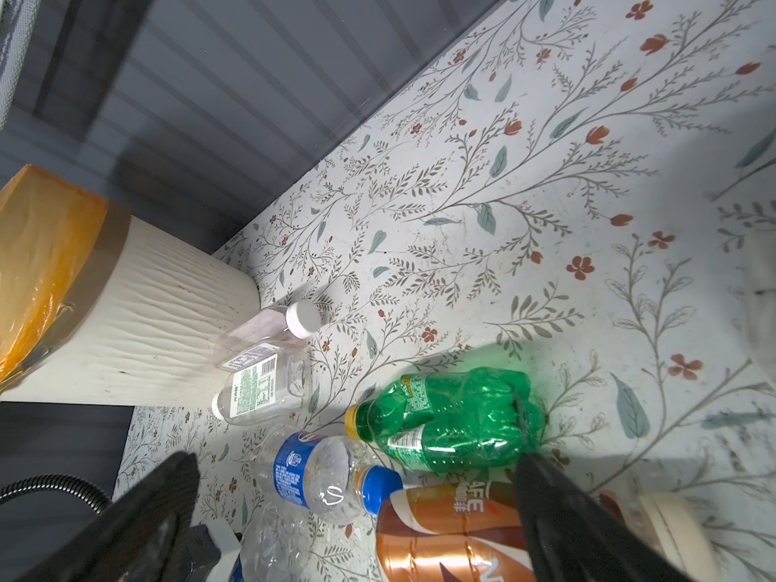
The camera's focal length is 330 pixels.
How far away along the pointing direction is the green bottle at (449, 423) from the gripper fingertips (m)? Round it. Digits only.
0.09
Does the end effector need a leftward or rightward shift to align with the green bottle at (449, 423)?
right
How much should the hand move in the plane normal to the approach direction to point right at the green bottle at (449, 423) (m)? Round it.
0.06 right and 0.09 down
